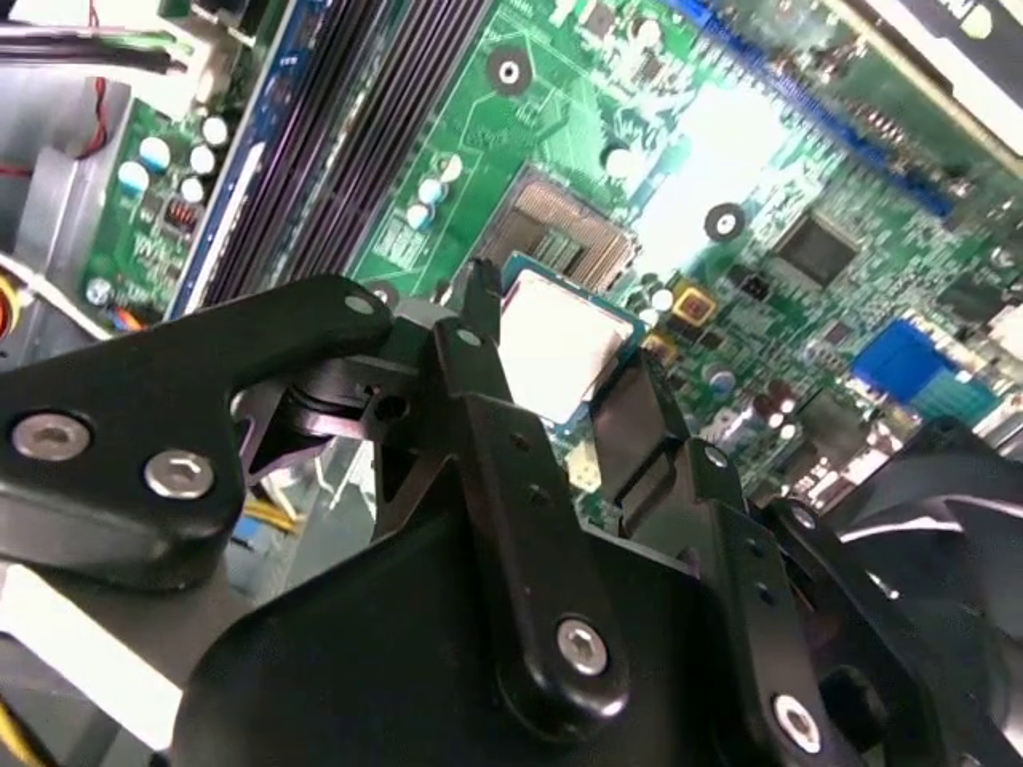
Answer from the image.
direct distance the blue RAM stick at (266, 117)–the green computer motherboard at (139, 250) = 6.9 cm
